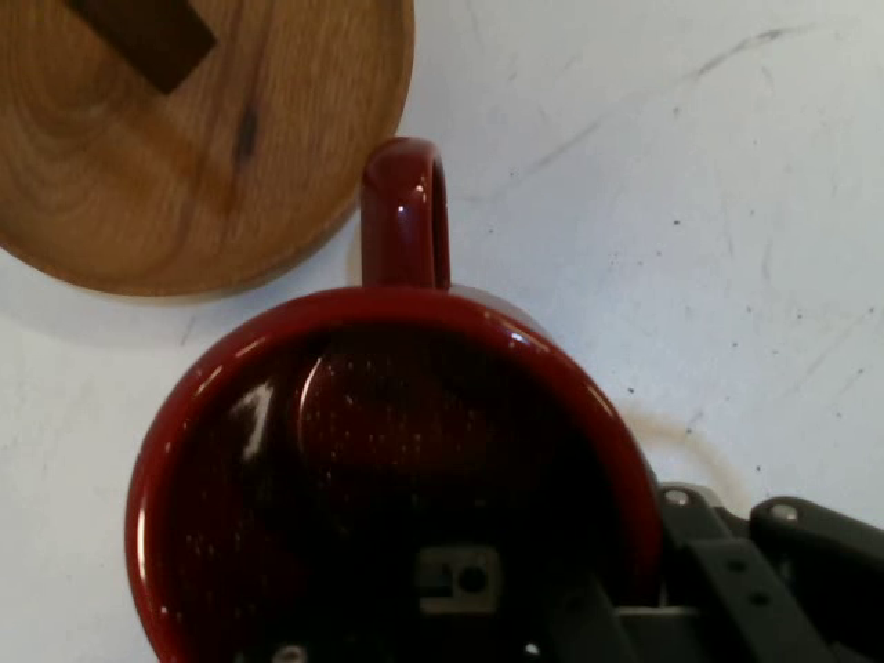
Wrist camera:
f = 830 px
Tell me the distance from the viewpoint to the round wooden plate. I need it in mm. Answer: 253 mm
